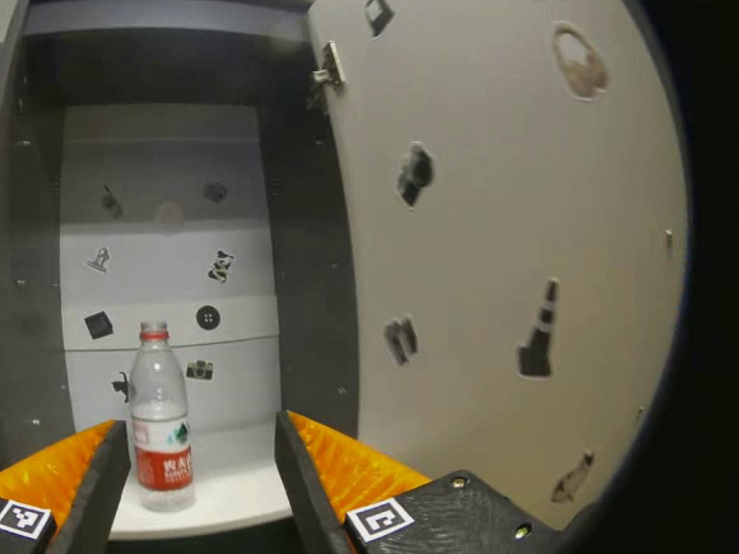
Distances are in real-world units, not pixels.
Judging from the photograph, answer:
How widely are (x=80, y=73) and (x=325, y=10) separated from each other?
1.147 feet

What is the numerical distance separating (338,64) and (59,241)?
497mm

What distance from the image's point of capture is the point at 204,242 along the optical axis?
0.611 metres

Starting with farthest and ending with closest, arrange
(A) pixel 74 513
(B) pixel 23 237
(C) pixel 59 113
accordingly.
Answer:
1. (C) pixel 59 113
2. (B) pixel 23 237
3. (A) pixel 74 513

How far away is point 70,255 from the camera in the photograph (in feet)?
1.596

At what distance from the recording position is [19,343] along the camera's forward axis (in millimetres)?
295

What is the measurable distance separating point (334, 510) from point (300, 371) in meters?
0.482

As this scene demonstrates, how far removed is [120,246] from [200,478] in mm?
413

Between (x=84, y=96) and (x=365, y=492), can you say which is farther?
(x=84, y=96)

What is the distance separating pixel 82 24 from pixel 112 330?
1.632 feet

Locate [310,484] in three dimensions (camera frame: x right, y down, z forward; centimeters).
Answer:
(-1.1, 7.4, 11.3)

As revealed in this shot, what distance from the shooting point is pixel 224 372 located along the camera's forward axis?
0.618 meters

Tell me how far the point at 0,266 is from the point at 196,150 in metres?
0.436

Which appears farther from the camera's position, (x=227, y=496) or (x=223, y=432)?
(x=223, y=432)

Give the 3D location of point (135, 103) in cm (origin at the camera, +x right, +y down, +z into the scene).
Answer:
(-38.0, -34.0, 54.5)

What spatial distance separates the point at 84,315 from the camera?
49.5cm

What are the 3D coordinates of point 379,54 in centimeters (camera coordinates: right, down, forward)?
(2.9, -23.4, 33.8)

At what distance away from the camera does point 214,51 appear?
41.5cm

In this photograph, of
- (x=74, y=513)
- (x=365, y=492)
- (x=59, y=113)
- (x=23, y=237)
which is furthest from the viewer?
(x=59, y=113)

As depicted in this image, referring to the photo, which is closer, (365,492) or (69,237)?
(365,492)

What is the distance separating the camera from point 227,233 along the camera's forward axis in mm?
633

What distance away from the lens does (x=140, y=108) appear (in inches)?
21.77

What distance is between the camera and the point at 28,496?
0.070m
